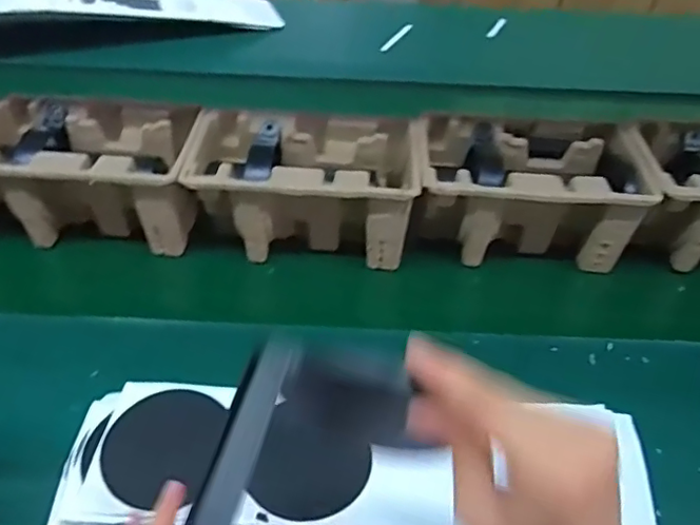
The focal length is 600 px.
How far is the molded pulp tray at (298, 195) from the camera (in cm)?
63.3
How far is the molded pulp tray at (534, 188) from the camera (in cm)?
64.4
